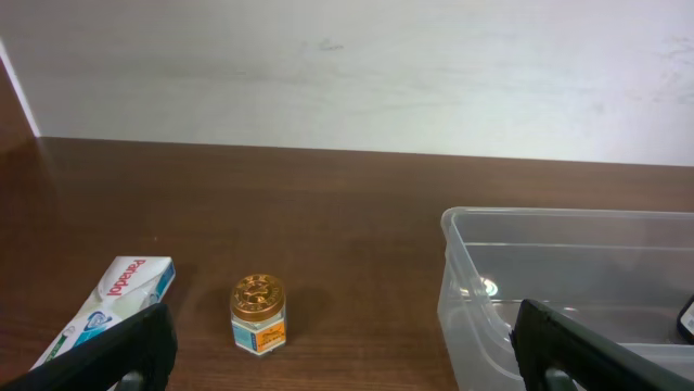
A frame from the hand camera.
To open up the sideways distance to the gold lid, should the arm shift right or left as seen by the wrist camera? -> Right
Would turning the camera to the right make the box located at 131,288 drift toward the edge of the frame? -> Yes
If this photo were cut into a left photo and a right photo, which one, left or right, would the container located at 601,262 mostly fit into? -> Right
